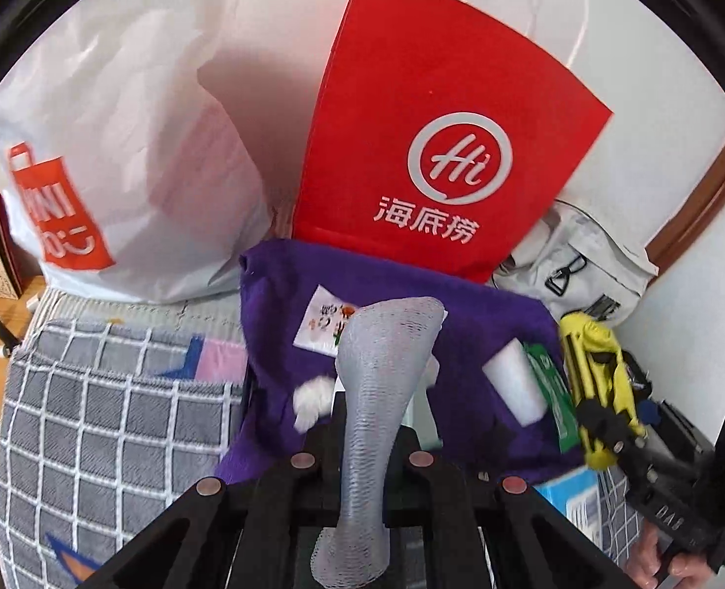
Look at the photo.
> Can the camera see the purple cloth right now? Answer yes or no.
yes
> Is the separation between the checked blanket at pixel [108, 425] and the camera under 40 centimetres? Answer yes or no.
yes
> How far into the scene is the red paper bag at pixel [442, 145], counting from the camera, in cm? Use a full sentence.
The range from the camera to the red paper bag at pixel [442, 145] is 20.0 centimetres.
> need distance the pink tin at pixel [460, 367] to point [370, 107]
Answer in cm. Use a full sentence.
I can't tell, because I don't see any pink tin.
